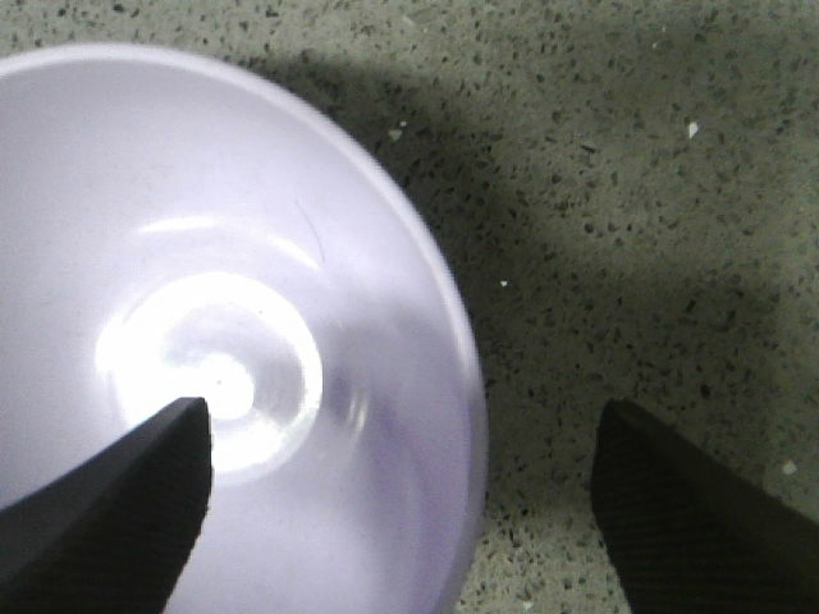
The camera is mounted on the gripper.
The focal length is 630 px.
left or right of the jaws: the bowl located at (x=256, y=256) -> The bowl located at (x=256, y=256)? left.
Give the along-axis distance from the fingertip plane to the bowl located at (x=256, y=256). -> Estimated 1.9 in.
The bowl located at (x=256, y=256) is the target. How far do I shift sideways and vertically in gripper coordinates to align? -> The gripper should go 1.5 in to the left and 0.9 in up.
